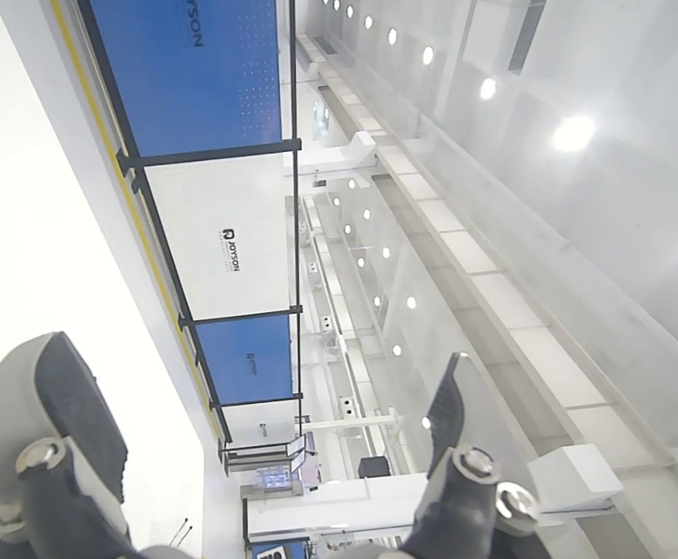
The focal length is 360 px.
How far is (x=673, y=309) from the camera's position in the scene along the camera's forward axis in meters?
3.114

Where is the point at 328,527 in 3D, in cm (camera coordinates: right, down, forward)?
(-10.7, 218.3, 301.5)

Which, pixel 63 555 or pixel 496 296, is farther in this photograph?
pixel 496 296

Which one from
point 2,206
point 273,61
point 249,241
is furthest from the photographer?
point 249,241

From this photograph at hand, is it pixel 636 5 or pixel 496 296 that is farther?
pixel 496 296

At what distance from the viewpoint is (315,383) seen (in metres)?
4.898

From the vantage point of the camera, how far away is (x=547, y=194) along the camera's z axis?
3.890 m

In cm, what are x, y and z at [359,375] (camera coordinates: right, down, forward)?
(24.0, 143.0, 531.3)

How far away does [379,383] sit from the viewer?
531.0 cm

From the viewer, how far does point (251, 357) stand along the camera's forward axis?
2462 mm

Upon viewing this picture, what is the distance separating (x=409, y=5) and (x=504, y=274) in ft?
11.863

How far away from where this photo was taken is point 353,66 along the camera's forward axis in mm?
6794

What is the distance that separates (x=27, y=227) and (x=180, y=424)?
57.9 cm

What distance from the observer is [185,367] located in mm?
2393

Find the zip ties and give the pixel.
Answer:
[185, 522]

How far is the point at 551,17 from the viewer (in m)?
3.639

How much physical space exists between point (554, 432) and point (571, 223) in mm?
1852

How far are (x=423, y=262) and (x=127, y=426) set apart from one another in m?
5.040
